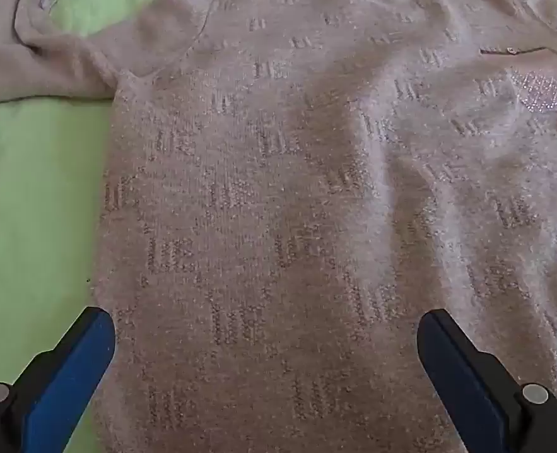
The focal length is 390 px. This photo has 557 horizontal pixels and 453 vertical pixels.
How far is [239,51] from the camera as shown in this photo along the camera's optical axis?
0.924 ft

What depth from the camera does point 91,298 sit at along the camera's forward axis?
182 millimetres

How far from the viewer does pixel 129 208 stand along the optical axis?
211 millimetres

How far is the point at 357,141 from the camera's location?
0.223 m

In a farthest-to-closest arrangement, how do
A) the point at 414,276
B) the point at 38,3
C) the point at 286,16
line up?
the point at 38,3
the point at 286,16
the point at 414,276

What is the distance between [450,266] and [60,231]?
0.217 metres

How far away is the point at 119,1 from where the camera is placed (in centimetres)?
36.4

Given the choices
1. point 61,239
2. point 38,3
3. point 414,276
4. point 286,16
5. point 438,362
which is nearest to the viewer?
point 438,362

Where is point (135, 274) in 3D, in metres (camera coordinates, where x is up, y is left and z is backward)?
(-0.025, 0.072, -0.188)

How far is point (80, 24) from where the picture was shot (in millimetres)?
355

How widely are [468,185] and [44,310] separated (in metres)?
0.247

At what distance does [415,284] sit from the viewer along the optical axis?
0.174m

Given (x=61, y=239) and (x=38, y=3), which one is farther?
(x=38, y=3)

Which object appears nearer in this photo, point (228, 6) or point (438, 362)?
point (438, 362)

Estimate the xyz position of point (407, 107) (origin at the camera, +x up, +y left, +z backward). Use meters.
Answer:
(0.078, -0.087, -0.240)

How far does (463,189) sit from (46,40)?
39.5cm

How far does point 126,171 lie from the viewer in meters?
0.224

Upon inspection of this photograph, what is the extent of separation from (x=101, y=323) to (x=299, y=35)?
0.274 meters

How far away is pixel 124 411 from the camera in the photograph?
15.0cm

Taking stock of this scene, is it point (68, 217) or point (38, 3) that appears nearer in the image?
point (68, 217)

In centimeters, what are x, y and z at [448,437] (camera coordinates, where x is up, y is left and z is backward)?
(-8.9, -7.1, -13.3)

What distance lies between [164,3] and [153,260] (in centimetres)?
29.3

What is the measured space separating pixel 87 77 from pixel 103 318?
25.5 centimetres
